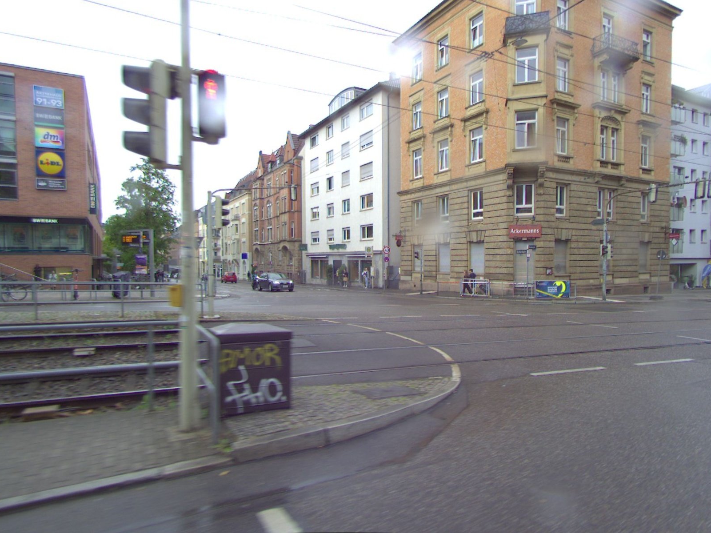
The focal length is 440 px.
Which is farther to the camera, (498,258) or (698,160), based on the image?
(698,160)

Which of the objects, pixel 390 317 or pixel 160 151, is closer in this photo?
pixel 160 151

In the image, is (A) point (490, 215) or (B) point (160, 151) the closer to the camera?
(B) point (160, 151)

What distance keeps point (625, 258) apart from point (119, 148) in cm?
3383

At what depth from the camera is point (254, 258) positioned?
7193cm

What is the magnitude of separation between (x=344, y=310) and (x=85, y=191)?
31922 millimetres

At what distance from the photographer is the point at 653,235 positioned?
3219 cm

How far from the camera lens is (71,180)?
117 feet

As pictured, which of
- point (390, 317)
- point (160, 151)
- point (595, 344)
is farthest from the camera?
point (390, 317)

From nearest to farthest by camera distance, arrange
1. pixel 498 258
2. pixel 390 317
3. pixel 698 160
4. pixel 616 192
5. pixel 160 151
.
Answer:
pixel 160 151 < pixel 390 317 < pixel 498 258 < pixel 616 192 < pixel 698 160

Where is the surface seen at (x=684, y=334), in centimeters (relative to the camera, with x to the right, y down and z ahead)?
(812, 161, 1097)

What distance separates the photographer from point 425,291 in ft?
101

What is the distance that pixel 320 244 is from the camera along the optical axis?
50.6 metres

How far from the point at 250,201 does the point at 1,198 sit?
45138 millimetres

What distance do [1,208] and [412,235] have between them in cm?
3217

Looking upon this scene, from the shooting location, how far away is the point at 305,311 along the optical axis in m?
14.5

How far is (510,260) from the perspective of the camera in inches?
1057

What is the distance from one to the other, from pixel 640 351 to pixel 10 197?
41687 millimetres

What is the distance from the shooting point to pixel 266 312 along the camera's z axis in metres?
12.9

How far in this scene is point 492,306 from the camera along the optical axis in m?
17.9

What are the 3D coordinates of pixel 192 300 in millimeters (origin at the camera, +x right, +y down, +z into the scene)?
(-1491, 300, 3956)

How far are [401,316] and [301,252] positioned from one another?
45.0 metres

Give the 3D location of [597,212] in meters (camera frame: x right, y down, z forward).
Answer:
(16.13, -3.42, 29.57)
